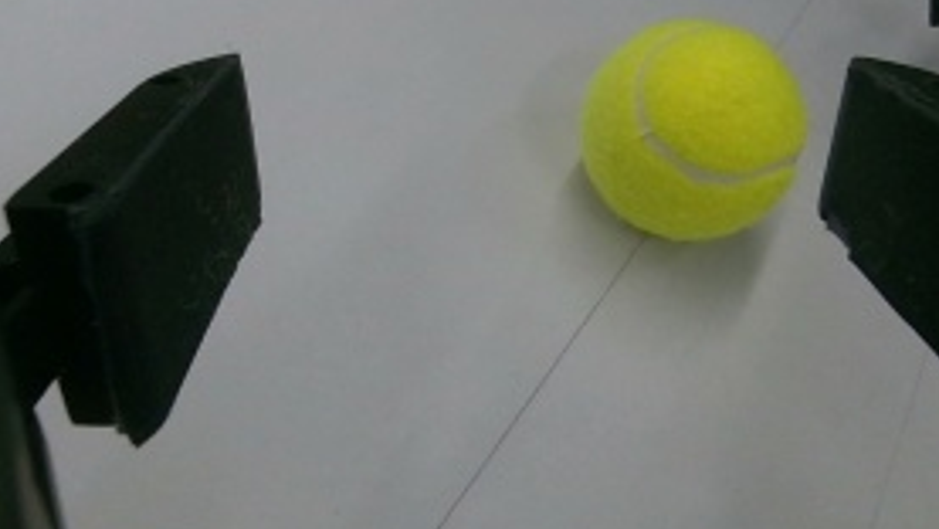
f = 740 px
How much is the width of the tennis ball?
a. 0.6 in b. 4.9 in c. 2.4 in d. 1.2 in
c. 2.4 in

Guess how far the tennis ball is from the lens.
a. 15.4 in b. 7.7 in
b. 7.7 in

